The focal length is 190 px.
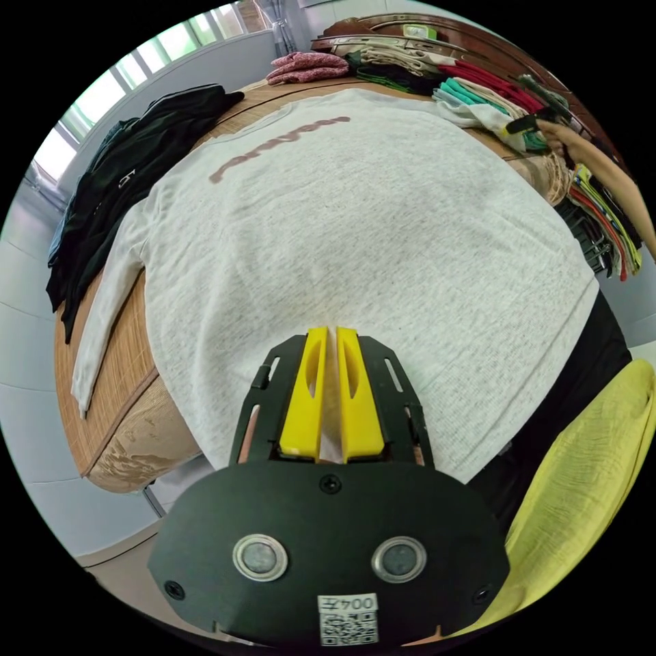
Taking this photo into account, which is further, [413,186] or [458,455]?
[413,186]

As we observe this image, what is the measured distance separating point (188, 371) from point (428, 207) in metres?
0.401

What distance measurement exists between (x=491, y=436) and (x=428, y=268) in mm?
199

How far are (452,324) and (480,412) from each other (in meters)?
0.098

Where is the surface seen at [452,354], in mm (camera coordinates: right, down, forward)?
(126, 20, 175)

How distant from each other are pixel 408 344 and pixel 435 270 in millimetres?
96

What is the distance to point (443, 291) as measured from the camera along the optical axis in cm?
19.3

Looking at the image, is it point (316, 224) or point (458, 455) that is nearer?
point (458, 455)

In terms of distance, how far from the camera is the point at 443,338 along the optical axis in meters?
0.183

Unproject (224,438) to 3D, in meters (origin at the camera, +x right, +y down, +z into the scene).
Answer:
(-0.123, 0.119, 0.184)

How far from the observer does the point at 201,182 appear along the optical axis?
0.300 m

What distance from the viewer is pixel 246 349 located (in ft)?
0.693

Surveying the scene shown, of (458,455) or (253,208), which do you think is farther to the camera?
(253,208)

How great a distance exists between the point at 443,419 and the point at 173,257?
0.458 m

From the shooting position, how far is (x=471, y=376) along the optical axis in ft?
0.537

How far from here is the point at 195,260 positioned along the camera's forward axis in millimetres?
246

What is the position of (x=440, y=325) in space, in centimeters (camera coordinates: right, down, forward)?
(11.7, -1.0, 18.6)

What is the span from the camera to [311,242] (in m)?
0.225

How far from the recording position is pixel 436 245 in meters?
0.205

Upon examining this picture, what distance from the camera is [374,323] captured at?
19.7 cm

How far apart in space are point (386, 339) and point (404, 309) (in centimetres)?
3.8
